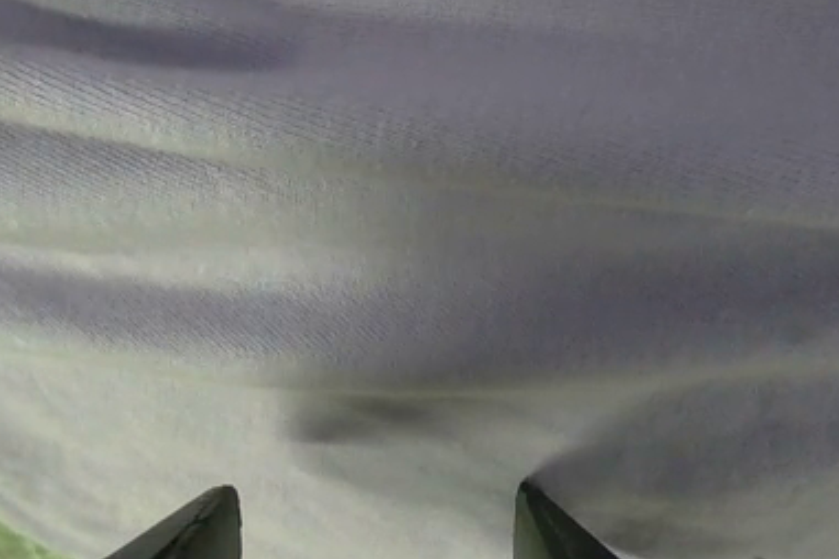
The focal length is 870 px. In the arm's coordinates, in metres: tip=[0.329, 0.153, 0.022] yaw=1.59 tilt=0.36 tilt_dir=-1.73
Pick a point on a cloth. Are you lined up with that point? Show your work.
Cloth: at (371, 201)
Where the gripper would land: (398, 460)
Offset right in the picture ~ -0.002 m
Offset up in the picture ~ 0.055 m
Picture right, in the arm's axes = (cos(yaw), sin(yaw)) = (cos(1.59), sin(1.59)) = (-0.019, 1.000)
Picture up, in the arm's axes = (-sin(yaw), cos(yaw)) = (-1.000, -0.019)
Move = offset right * picture right + offset up * picture up = -0.002 * (-0.019, 1.000) + 0.055 * (-1.000, -0.019) = (-0.055, -0.003) m
New position = tip + move = (0.329, 0.153) + (-0.055, -0.003) = (0.274, 0.150) m
Distance to move = sqrt((-0.055)**2 + (-0.003)**2) = 0.055 m
Lined up (within 0.02 m)? 0.055 >= 0.02, so no
